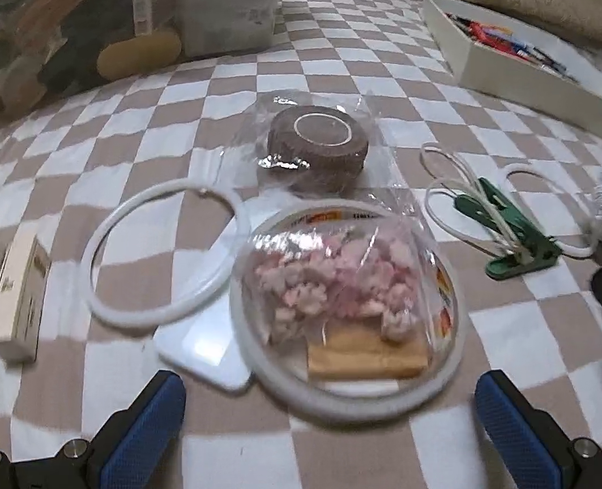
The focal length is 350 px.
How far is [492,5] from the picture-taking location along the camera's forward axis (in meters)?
0.600

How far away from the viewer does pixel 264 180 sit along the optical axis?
6.82 inches

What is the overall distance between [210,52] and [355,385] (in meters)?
0.346

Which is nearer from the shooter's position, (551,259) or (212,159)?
(551,259)

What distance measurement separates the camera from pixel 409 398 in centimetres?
9.9

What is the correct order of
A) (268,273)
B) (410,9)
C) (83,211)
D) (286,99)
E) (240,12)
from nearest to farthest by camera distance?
(268,273) → (83,211) → (286,99) → (240,12) → (410,9)

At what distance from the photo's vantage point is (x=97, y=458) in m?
0.060

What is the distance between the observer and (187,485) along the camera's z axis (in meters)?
0.086

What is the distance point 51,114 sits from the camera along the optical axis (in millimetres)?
252

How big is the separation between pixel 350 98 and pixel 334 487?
24.4 cm

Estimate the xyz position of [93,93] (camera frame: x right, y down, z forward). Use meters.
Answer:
(-0.203, -0.150, 0.272)

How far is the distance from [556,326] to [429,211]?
85 mm

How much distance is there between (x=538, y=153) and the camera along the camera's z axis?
8.95 inches

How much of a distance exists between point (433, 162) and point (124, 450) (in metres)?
0.206

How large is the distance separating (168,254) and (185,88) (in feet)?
0.591

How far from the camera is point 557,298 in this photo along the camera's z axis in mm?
135

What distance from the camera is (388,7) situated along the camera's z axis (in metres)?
0.487

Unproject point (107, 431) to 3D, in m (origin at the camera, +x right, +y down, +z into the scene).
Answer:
(-0.051, 0.047, 0.071)

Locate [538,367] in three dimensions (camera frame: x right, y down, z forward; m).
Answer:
(0.098, 0.050, 0.113)

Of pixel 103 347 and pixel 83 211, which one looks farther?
pixel 83 211

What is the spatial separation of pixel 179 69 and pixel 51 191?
17.8 cm

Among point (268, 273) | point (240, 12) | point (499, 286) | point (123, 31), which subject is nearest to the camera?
point (268, 273)

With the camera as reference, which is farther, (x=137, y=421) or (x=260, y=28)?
(x=260, y=28)
